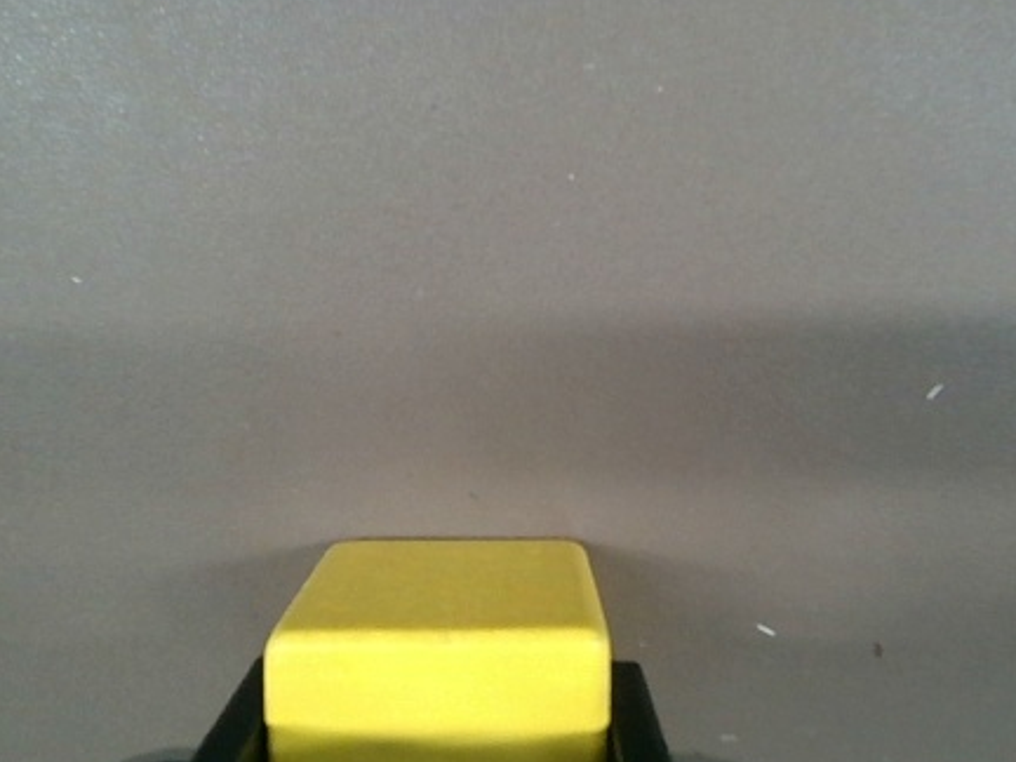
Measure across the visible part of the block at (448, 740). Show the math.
Physical span ~ 5.0 cm
Endpoints: (269, 740), (607, 740)
Apparent span = 607 - 269 = 338 px
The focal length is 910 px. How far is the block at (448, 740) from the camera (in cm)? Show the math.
Depth = focal length * physical span / apparent span = 910 * 5.0 / 338 = 13.5 cm
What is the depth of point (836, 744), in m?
0.182
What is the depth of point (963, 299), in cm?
16.4
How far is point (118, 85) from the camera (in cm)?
16.0
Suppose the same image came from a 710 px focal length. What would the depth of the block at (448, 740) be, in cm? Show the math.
Depth = focal length * physical span / apparent span = 710 * 5.0 / 338 = 10.5 cm
